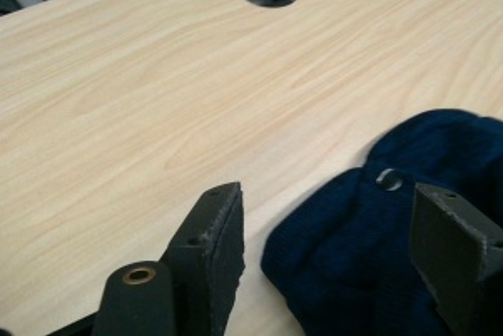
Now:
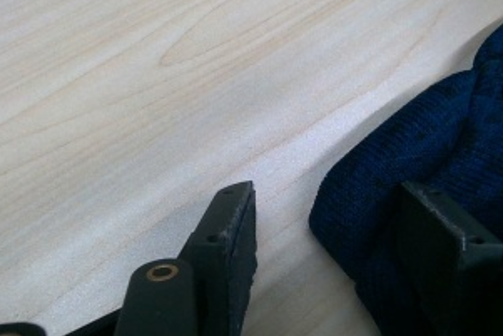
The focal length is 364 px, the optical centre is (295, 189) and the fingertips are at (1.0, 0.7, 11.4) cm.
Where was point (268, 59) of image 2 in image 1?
[235, 161]
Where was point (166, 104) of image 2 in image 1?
[169, 192]
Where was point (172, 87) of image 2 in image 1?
[173, 182]
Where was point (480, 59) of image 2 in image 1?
[367, 158]
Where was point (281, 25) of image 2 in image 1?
[245, 138]
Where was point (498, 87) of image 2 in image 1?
[374, 178]
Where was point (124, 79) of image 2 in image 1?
[143, 177]
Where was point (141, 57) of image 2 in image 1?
[154, 163]
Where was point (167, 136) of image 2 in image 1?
[171, 212]
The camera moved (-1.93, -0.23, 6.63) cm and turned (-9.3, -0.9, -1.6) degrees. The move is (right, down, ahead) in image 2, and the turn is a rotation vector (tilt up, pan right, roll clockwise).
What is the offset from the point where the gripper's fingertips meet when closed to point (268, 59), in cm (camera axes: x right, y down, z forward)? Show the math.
In image 1: (235, 161)
Lens distortion: small
Without the rotation = (235, 161) rotated by (9.3, 0.9, 1.6) degrees = (241, 99)
Disparity in y = 99 - 59 = 40 px
Pixels from centre = 99 - 189 = -90 px
Depth = (focal length * move down - pixels from centre * move ahead) / disparity = (364 * (-0.23) - (-90) * 6.63) / 40 = (-83.72 - (-596.7)) / 40 = 512.98 / 40 = 12.8 cm
Right of the camera = (x - centre x) * depth / focal length = (268 - 295) * 12.8 / 364 = -0.9 cm
Down from the camera = (y - centre y) * depth / focal length = (59 - 189) * 12.8 / 364 = -4.6 cm
From the fingertips = (right, down, depth) - fingertips = (-0.9, -4.6, 12.8) - (1.0, 0.7, 11.4) = (-1.9, -5.3, 1.4) cm
Between the fingers? no
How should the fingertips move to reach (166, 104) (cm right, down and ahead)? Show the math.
In image 1: (169, 192)
Lens distortion: small
Without the rotation = (169, 192) rotated by (9.3, 0.9, 1.6) degrees = (175, 129)
Disparity in y = 129 - 104 = 25 px
Pixels from centre = 129 - 189 = -60 px
Depth = (focal length * move down - pixels from centre * move ahead) / disparity = (364 * (-0.23) - (-60) * 6.63) / 25 = (-83.72 - (-397.8)) / 25 = 314.08 / 25 = 12.6 cm
Right of the camera = (x - centre x) * depth / focal length = (166 - 295) * 12.6 / 364 = -4.5 cm
Down from the camera = (y - centre y) * depth / focal length = (104 - 189) * 12.6 / 364 = -2.9 cm
From the fingertips = (right, down, depth) - fingertips = (-4.5, -2.9, 12.6) - (1.0, 0.7, 11.4) = (-5.5, -3.6, 1.2) cm
Between the fingers? no
